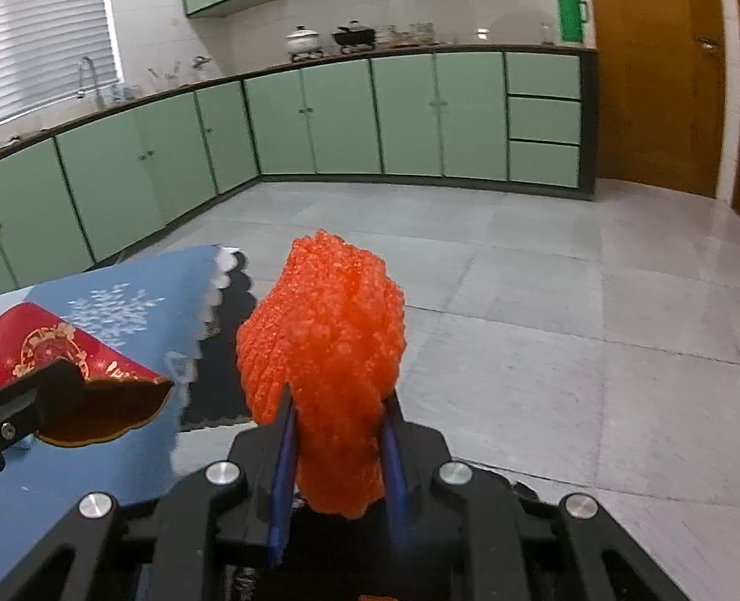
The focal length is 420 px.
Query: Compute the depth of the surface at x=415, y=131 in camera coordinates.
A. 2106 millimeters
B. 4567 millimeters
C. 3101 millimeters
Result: A
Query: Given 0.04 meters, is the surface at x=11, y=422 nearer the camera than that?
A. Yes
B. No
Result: B
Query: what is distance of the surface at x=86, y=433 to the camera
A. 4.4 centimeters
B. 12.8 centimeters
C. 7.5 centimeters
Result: B
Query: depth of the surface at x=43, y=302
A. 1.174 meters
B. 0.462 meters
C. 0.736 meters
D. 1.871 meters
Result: B
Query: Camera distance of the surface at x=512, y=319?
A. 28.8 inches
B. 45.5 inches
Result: B
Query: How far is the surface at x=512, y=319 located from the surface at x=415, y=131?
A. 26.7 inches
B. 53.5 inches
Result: B
